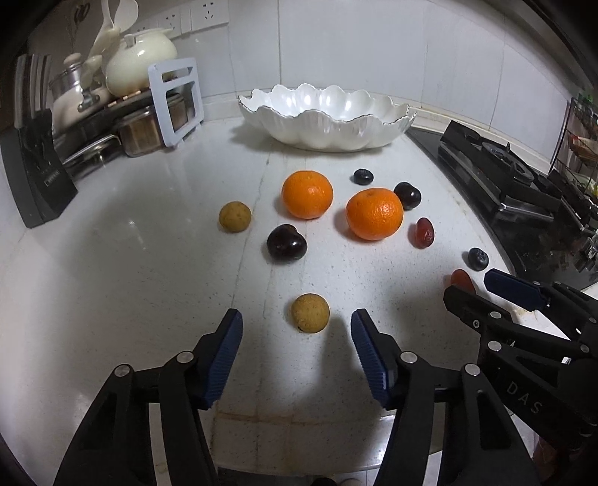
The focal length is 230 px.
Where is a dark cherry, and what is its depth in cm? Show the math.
Location: (285, 243)
Opposite edges: (274, 228), (296, 259)
Size in pixels = sqrt((296 - 274)^2 + (259 - 228)^2) = 38 px
Real size ≈ 2.7 cm
Distance from the camera = focal length * real size / size in pixels = 230 * 2.7 / 38 = 16.3 cm
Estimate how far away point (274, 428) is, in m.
0.10
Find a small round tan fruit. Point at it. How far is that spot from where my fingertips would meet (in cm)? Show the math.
Where the fingertips would meet: at (295, 313), depth ≈ 13.1 cm
Small round tan fruit: at (310, 311), depth ≈ 12.7 cm
Ahead = object depth - fingertip depth = 12.7 - 13.1 = -0.4 cm
Right of the fingertips ≈ 0.8 cm
Down from the fingertips ≈ -0.2 cm
Distance = sqrt(ahead^2 + right^2 + down^2) = sqrt((-0.4)^2 + 0.8^2 + (-0.2)^2) = 0.9 cm
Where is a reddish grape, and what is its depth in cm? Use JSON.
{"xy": [424, 230], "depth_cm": 17.2}
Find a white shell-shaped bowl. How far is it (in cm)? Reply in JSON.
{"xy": [331, 119], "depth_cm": 22.0}
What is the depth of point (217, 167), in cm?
27.9
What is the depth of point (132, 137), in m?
0.32
